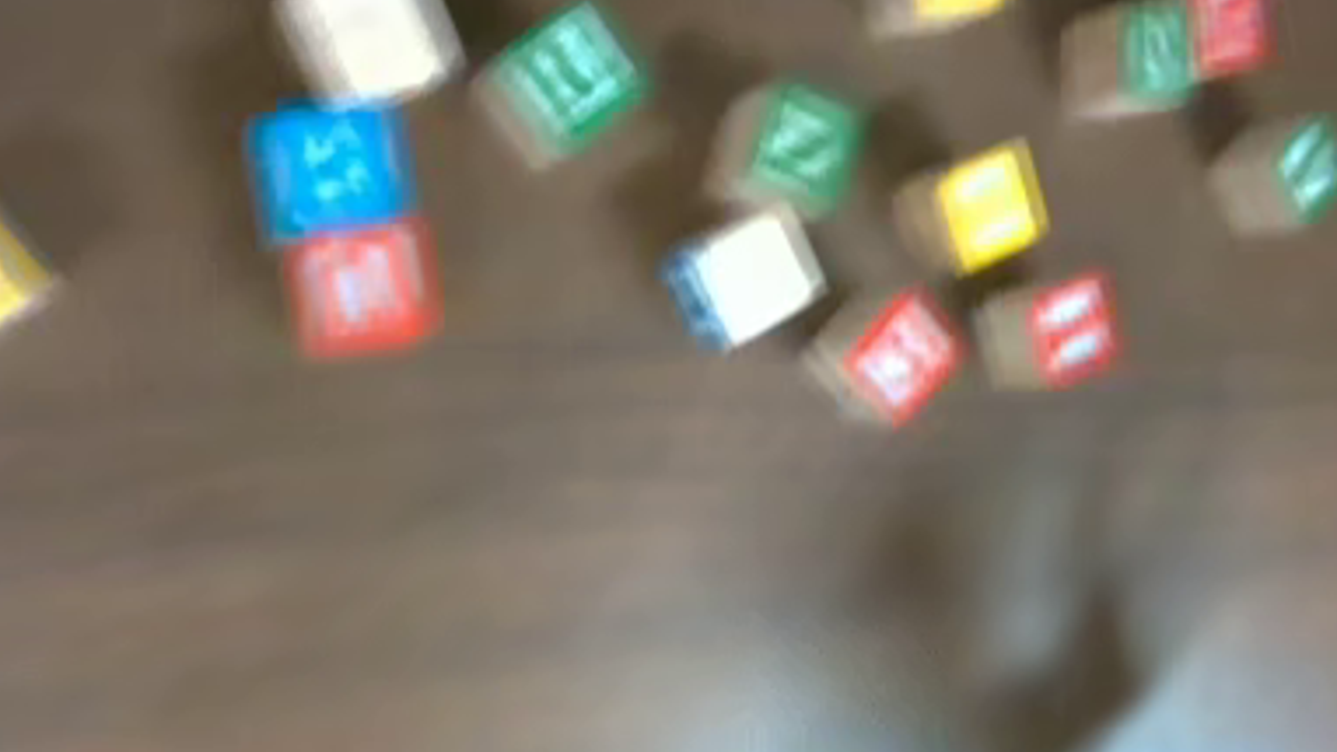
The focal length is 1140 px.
Operator: Which way should the wrist shift in the image, right or left, to go from hovering above the red cube located at x=362, y=292 to hovering above the green cube located at x=789, y=141?
Robot: right
Operator: If this photo were rotated 180 degrees, which side of the green cube located at x=789, y=141 would the red cube located at x=362, y=292 be on: left or right?
Robot: right
